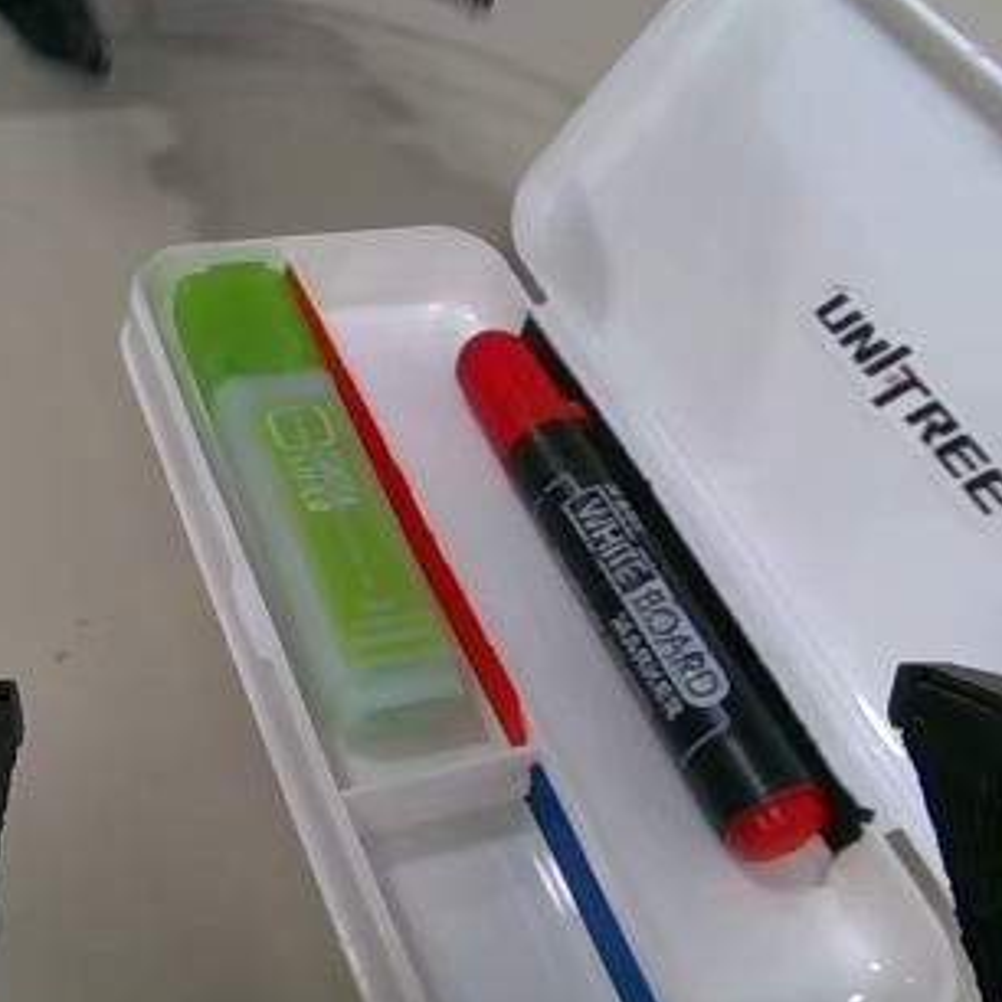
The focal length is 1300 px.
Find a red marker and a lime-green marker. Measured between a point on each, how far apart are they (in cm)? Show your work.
Red marker: at (715, 728), depth ≈ 21.5 cm
Lime-green marker: at (371, 649), depth ≈ 21.5 cm
Gap across the image ≈ 5.9 cm
Depth gap = 21.5 - 21.5 = 0.0 cm
Total distance = √(gap across the image² + depth gap²) = √(5.9² + 0.0²) = 5.9 cm
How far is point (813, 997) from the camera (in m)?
0.204
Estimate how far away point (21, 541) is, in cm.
24.9
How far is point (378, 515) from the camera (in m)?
0.232
